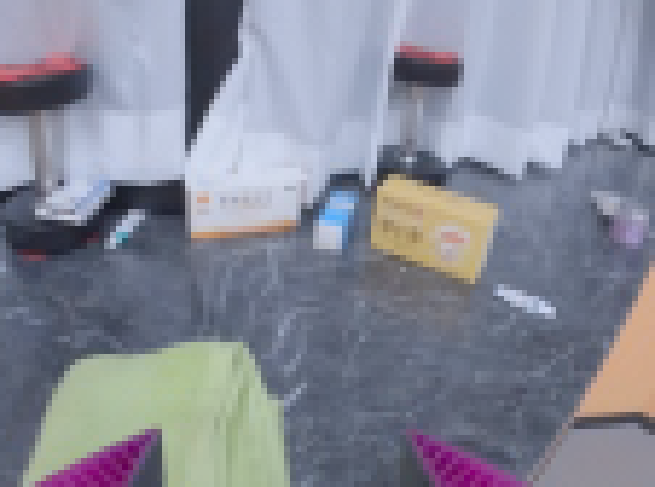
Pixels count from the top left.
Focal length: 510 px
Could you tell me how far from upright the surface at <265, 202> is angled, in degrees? around 8 deg
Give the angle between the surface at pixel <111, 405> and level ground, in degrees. around 14 deg
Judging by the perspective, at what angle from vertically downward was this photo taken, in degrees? around 61 deg
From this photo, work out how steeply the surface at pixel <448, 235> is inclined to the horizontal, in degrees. around 85 deg
